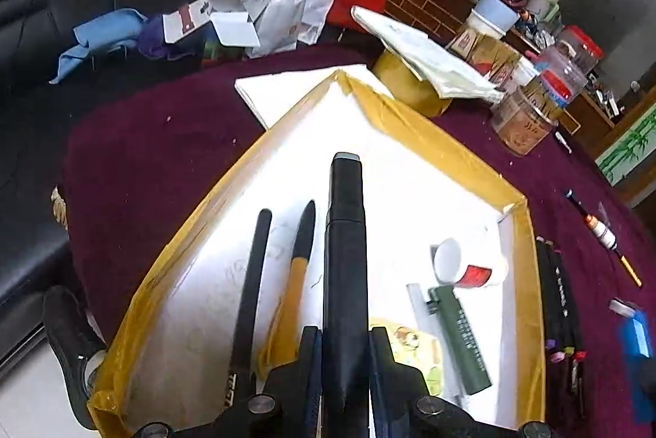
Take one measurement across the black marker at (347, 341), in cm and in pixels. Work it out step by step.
Physical span ~ 1.5 cm
Edges: (321, 341), (369, 342)
Span in pixels = sqrt((369 - 321)**2 + (342 - 341)**2) = 48 px
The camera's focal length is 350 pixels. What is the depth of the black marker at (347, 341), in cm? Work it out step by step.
Depth = focal length * physical span / span in pixels = 350 * 1.5 / 48 = 10.9 cm
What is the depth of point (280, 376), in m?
0.093
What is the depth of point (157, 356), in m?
0.140
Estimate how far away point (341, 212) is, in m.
0.135
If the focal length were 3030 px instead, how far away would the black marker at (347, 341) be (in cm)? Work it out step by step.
Depth = focal length * physical span / span in pixels = 3030 * 1.5 / 48 = 94.7 cm
